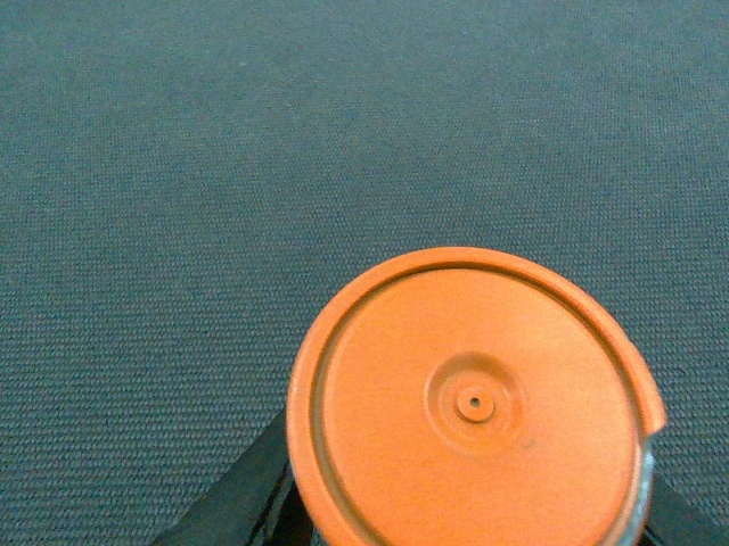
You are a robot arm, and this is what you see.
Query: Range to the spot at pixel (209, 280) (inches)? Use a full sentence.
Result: The camera is separated from the spot at pixel (209, 280) by 6.4 inches.
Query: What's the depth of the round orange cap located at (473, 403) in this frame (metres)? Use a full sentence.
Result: The round orange cap located at (473, 403) appears at a camera distance of 0.065 metres.
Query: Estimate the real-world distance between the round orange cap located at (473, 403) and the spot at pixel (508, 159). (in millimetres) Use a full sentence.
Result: A straight line from the round orange cap located at (473, 403) to the spot at pixel (508, 159) would be 153 millimetres long.
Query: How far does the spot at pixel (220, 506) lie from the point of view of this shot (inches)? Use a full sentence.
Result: In camera coordinates, the spot at pixel (220, 506) has a depth of 2.5 inches.
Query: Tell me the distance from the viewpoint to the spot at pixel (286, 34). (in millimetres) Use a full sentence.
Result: In this image, the depth of the spot at pixel (286, 34) is roughly 260 millimetres.
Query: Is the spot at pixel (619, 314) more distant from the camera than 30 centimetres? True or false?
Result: false
